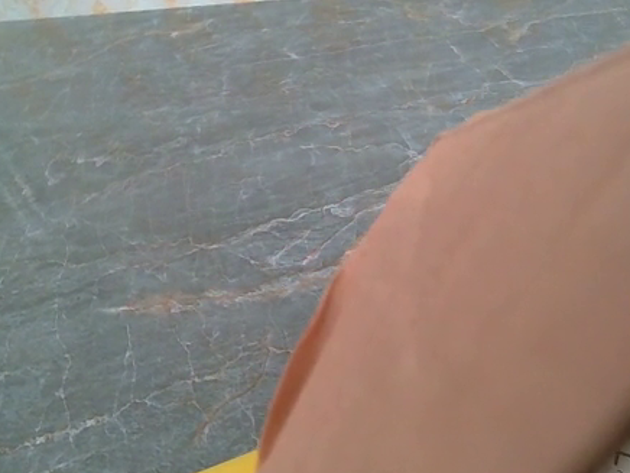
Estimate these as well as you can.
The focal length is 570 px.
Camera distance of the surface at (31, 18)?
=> 550mm
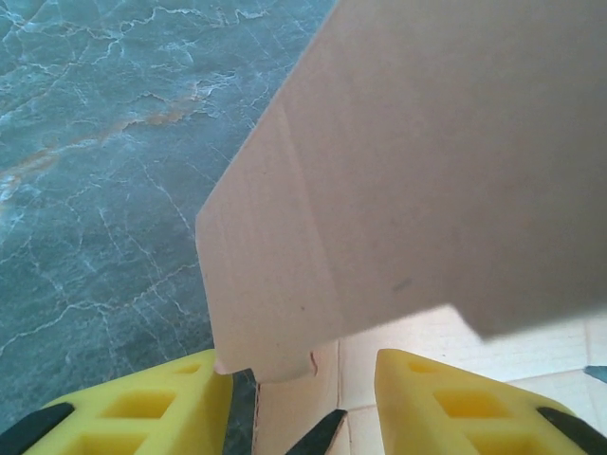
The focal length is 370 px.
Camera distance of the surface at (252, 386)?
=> 117mm
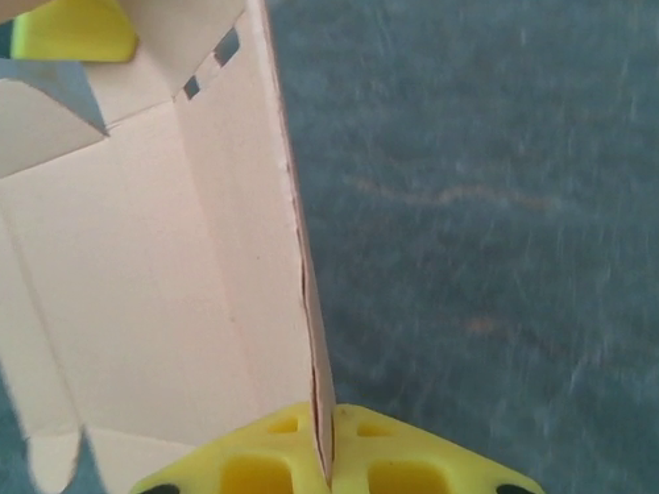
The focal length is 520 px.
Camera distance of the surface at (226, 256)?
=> 182mm
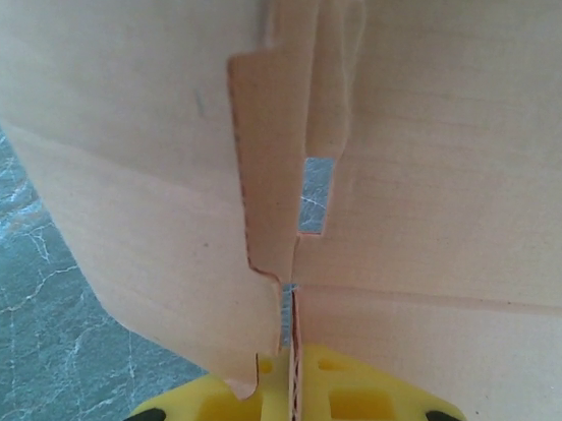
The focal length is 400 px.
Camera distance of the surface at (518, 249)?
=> 76mm
